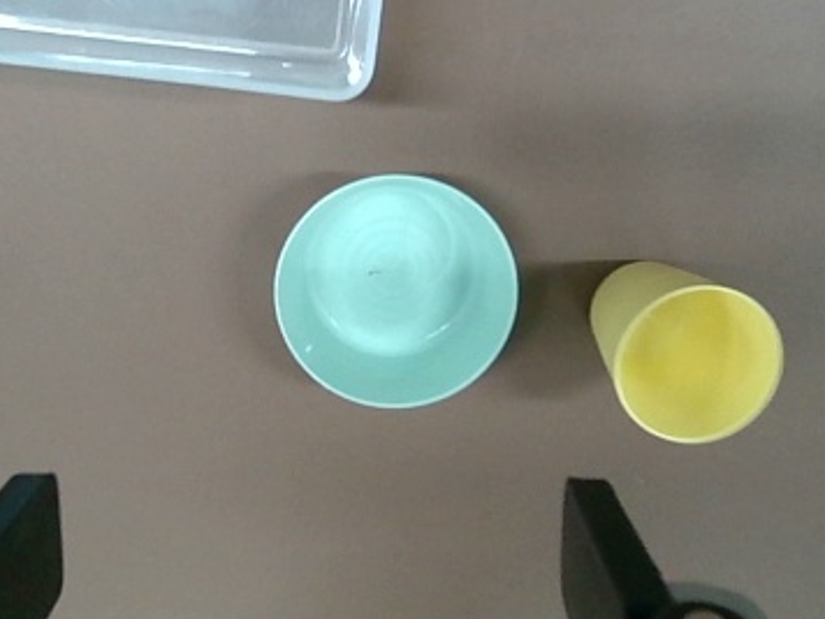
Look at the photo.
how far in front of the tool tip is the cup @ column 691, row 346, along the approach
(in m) Approx. 0.290 metres.
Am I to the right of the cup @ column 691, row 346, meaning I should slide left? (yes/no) No.
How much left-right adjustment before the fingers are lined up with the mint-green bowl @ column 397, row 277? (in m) Right by 0.026 metres.
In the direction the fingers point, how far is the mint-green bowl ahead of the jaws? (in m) Approx. 0.321 metres.
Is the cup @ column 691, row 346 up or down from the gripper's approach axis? Down.
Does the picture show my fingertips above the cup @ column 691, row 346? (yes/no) No.
